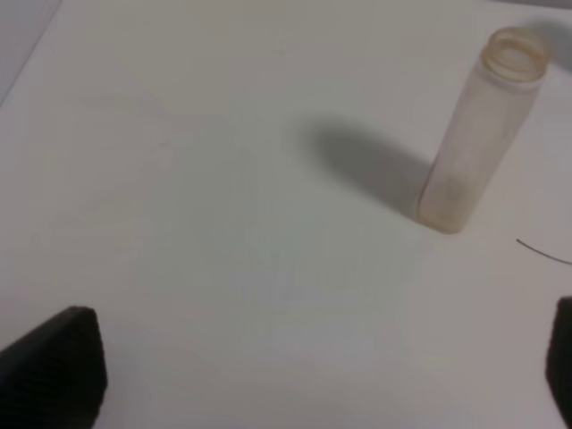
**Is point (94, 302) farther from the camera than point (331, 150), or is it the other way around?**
Point (331, 150).

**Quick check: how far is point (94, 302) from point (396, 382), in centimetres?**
21.6 cm.

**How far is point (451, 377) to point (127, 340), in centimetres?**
22.0 cm.

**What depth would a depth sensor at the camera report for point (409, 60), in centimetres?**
51.2 cm.

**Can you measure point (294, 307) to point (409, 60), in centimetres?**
26.8 cm.

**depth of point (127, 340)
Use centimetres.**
37.1 cm.

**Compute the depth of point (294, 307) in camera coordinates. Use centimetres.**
38.8 cm.

